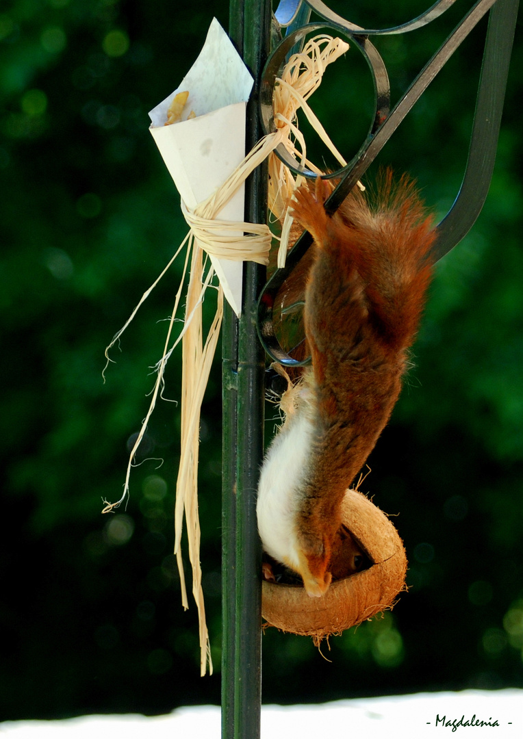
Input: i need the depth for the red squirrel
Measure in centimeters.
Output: The distance between the lens and the red squirrel is 65.3 cm.
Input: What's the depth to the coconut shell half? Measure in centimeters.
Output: The range from the camera to the coconut shell half is 74.9 cm.
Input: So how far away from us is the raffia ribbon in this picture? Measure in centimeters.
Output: In camera coordinates, the raffia ribbon has a depth of 77.3 cm.
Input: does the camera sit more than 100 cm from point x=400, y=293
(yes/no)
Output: no
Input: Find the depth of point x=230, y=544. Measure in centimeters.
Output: Relative to the camera, point x=230, y=544 sits at a depth of 75.3 cm.
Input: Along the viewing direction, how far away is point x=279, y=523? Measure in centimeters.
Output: The photo places point x=279, y=523 at a depth of 69.9 cm.
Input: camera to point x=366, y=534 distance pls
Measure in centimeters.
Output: Relative to the camera, point x=366, y=534 sits at a depth of 77.6 cm.
